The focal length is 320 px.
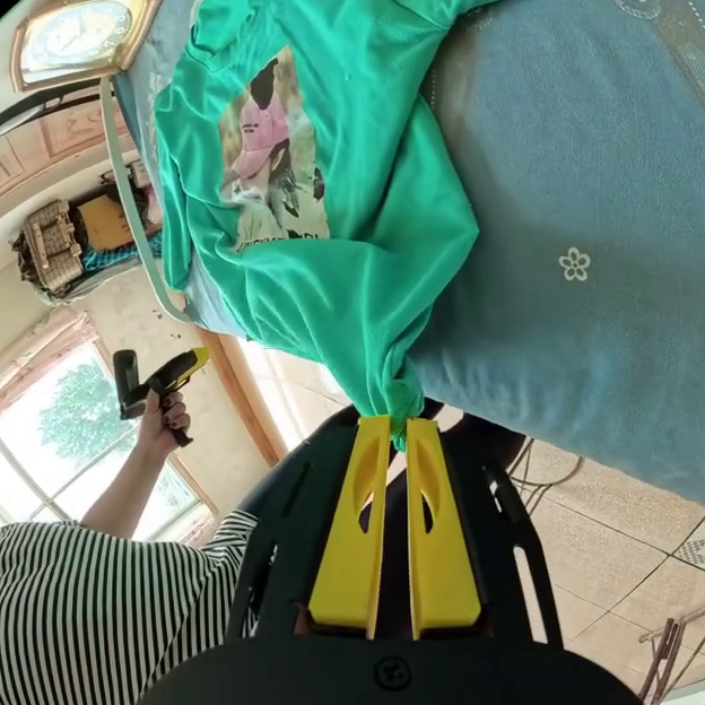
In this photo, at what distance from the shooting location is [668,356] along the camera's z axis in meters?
0.153

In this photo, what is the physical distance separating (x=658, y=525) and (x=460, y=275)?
1.132 meters

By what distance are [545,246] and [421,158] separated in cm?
12.4

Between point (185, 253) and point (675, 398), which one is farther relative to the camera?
point (185, 253)

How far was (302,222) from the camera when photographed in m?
0.405

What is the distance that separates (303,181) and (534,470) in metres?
1.143

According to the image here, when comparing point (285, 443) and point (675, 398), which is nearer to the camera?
point (675, 398)

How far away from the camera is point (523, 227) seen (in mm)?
215

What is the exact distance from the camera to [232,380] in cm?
350.5

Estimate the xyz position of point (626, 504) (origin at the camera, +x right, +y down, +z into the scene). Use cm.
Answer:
(90.1, 45.2, 69.8)

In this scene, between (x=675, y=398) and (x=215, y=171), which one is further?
(x=215, y=171)

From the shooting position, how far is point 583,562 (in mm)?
885

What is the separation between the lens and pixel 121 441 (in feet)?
9.707

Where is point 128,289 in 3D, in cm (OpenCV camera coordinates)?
(-212.0, -69.2, 264.9)

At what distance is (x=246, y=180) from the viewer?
1.408 feet

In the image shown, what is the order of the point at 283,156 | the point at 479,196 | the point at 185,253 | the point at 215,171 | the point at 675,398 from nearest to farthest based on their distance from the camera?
1. the point at 675,398
2. the point at 479,196
3. the point at 283,156
4. the point at 215,171
5. the point at 185,253

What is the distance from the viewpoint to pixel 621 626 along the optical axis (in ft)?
2.511

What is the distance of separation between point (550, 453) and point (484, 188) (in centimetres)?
100.9

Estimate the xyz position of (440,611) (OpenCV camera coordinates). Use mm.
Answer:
(17, 52, 48)

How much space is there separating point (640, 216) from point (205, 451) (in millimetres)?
4030

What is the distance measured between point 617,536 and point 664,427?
1.083 meters

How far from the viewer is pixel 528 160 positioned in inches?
7.50

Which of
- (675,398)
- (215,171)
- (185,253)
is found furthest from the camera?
(185,253)
